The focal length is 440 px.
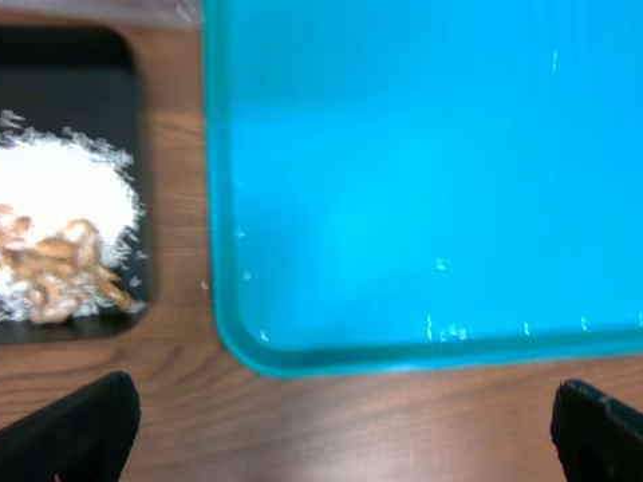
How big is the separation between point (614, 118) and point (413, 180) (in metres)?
0.170

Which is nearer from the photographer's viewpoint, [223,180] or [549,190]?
[223,180]

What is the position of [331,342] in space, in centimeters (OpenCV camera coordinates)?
(0.7, 7.1, 30.6)

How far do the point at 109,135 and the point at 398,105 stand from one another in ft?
0.660

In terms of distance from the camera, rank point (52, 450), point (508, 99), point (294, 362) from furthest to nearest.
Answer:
point (508, 99), point (294, 362), point (52, 450)

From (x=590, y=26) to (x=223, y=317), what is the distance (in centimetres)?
35.2

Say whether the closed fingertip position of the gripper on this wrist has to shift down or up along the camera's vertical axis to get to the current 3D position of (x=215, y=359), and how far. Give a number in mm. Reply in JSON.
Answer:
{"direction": "down", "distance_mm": 48}

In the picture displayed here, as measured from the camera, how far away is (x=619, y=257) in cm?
32.3

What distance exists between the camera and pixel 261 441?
305 mm

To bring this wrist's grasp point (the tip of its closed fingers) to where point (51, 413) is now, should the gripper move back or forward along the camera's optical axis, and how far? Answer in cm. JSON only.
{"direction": "back", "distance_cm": 2.1}

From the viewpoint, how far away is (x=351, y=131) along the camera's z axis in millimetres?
311

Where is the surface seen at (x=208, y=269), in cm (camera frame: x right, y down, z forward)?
(-7.8, 2.0, 30.5)

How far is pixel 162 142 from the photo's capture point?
12.05 inches

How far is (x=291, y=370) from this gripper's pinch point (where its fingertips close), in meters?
0.204

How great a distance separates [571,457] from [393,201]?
23.8 centimetres

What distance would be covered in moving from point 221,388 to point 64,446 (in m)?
0.241

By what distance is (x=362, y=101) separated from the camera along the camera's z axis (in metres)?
0.312

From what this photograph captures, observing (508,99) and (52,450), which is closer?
(52,450)

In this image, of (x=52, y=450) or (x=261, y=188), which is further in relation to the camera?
(x=261, y=188)

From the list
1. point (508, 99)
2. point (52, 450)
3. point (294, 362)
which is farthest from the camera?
point (508, 99)

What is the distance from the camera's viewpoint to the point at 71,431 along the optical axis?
76 millimetres

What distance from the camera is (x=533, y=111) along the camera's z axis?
0.320 metres

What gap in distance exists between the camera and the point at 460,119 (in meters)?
0.316

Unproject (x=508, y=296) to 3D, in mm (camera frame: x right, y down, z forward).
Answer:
(139, 41, 316)

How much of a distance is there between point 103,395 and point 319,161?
24.4cm

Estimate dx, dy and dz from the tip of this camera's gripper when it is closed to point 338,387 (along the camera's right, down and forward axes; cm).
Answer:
(0.7, 7.1, 21.5)

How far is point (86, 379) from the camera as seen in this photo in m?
0.299
